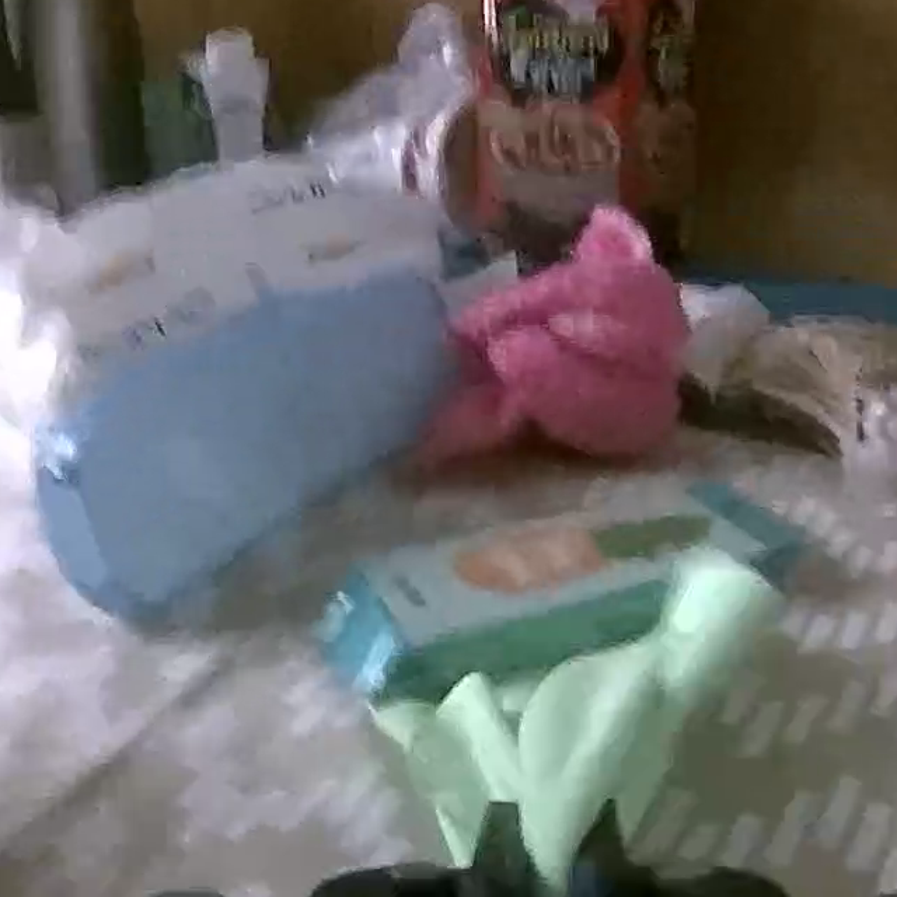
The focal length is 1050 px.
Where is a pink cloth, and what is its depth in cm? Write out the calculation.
Location: (573, 358)
Edge pixels: (455, 337), (686, 330)
Size in pixels = √((686 − 455)² + (337 − 330)²) = 231 px
True size ≈ 6.5 cm
Depth = focal length × true size / size in pixels = 1050 × 6.5 / 231 = 29.5 cm
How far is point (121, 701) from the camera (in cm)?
21.1
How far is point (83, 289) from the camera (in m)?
0.269
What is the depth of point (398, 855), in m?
0.174
